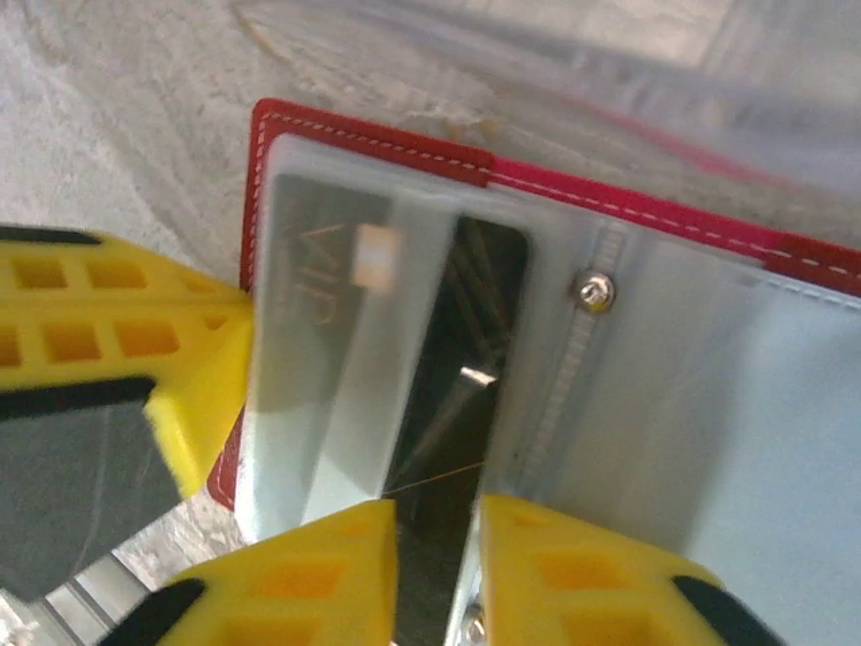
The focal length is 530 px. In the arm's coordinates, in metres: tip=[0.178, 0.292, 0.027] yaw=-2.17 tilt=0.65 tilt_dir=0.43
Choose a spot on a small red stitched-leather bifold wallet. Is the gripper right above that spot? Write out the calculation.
Small red stitched-leather bifold wallet: at (632, 362)
Spot straight below the gripper: (455, 509)
Gap right in the picture ≈ 0.029 m
Gap up in the picture ≈ 0.030 m
Picture right, in the arm's axes = (cos(yaw), sin(yaw)) = (cos(-2.17), sin(-2.17)) = (-0.564, -0.826)
Picture up, in the arm's axes = (-sin(yaw), cos(yaw)) = (0.826, -0.564)
Move = gap right * picture right + gap up * picture up = 0.029 * (-0.564, -0.826) + 0.030 * (0.826, -0.564) = (0.008, -0.041) m
Goal = tip + move = (0.178, 0.292) + (0.008, -0.041) = (0.186, 0.251) m
Distance to move = sqrt(0.008^2 + (-0.041)^2) = 0.042 m
Lined up (within 0.02 m)? 0.042 >= 0.02, so no
